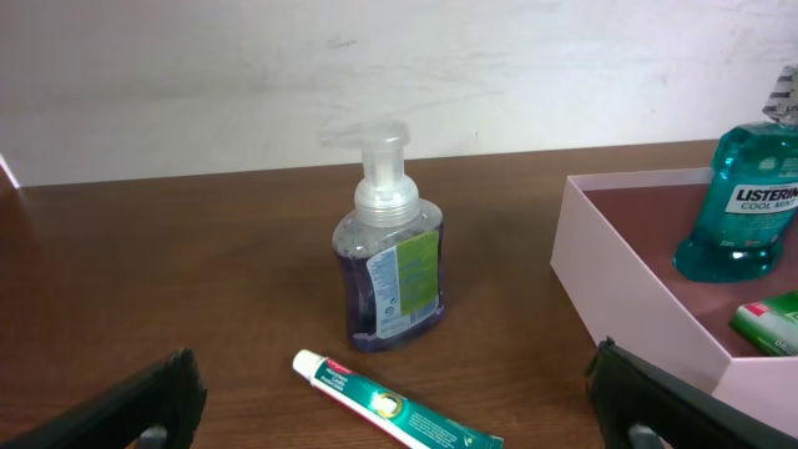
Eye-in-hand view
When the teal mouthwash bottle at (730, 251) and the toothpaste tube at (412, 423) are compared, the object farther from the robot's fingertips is the teal mouthwash bottle.
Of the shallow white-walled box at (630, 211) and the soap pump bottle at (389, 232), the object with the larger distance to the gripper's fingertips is the shallow white-walled box.
